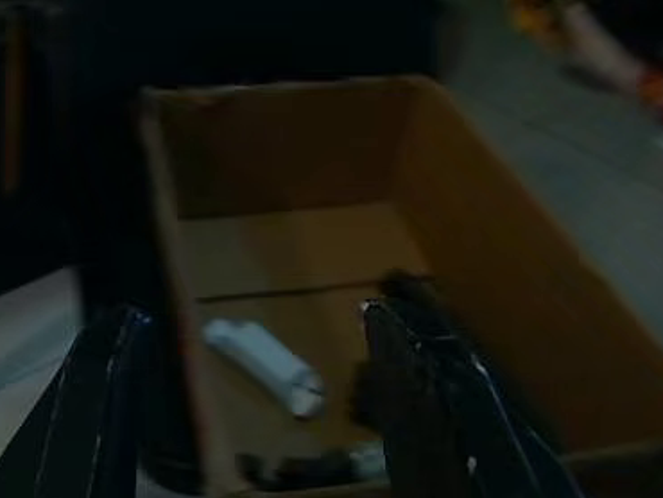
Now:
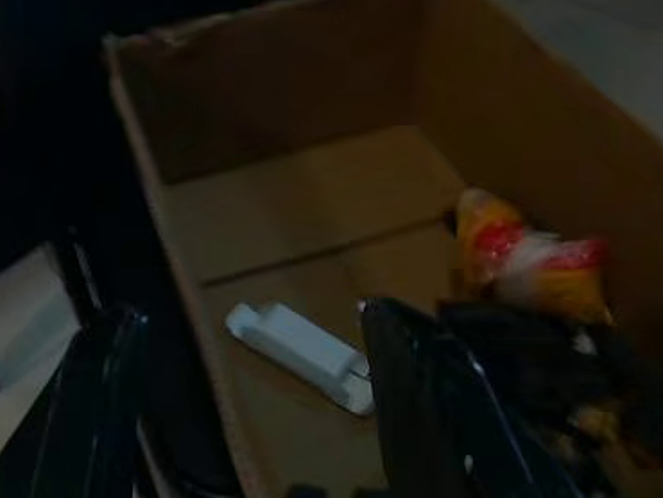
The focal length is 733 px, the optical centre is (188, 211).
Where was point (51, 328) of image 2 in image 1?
[52, 342]
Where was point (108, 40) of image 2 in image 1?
[146, 89]
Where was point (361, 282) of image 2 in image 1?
[322, 317]
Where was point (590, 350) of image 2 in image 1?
hidden
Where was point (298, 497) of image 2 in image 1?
[242, 460]
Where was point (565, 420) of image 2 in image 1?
hidden
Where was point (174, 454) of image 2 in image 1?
[146, 423]
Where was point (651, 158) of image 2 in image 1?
[552, 239]
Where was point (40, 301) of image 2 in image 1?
[48, 317]
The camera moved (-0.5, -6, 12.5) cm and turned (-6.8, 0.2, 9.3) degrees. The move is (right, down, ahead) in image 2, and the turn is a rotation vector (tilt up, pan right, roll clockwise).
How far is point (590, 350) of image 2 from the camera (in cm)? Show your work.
Same point in image 1: hidden, so can't triangulate
Depth ≈ 49.5 cm
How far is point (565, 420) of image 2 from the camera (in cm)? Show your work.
Same point in image 1: hidden, so can't triangulate
Depth ≈ 46.6 cm
